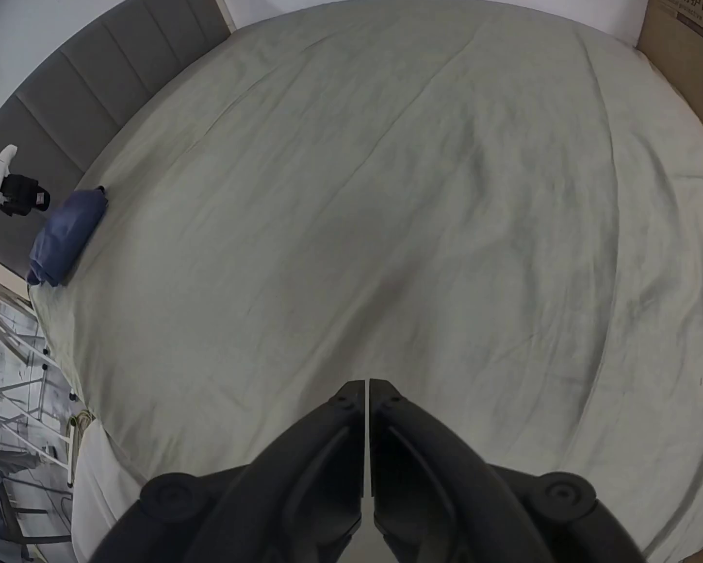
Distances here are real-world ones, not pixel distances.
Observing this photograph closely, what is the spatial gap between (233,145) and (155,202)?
11.9 cm

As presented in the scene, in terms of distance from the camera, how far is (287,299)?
0.607 feet

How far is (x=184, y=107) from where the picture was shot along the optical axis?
401mm

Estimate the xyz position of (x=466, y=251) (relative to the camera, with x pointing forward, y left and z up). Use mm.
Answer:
(171, -76, 19)

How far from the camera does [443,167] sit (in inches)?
7.96

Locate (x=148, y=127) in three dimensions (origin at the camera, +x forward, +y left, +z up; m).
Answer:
(0.424, 0.439, 0.321)

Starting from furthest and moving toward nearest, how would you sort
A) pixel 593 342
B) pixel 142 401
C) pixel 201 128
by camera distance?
pixel 201 128 > pixel 142 401 > pixel 593 342

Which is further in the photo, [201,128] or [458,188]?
[201,128]

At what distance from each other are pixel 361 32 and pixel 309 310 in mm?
534

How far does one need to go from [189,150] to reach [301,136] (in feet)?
0.584

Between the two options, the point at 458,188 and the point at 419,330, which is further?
the point at 458,188

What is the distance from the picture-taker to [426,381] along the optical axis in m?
0.147

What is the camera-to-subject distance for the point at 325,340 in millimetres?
169

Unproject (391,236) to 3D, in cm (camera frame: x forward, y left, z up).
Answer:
(18.7, -2.8, 3.1)

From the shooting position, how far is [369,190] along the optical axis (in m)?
0.207

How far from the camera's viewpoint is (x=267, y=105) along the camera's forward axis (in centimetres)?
30.5

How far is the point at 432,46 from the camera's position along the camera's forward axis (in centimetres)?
30.9

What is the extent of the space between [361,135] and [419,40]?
28.8cm

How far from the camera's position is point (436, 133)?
0.220 m

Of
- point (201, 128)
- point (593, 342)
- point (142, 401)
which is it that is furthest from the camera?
point (201, 128)

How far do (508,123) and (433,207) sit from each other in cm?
13.9

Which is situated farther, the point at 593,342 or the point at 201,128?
the point at 201,128

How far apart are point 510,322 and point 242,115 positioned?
1.254 feet
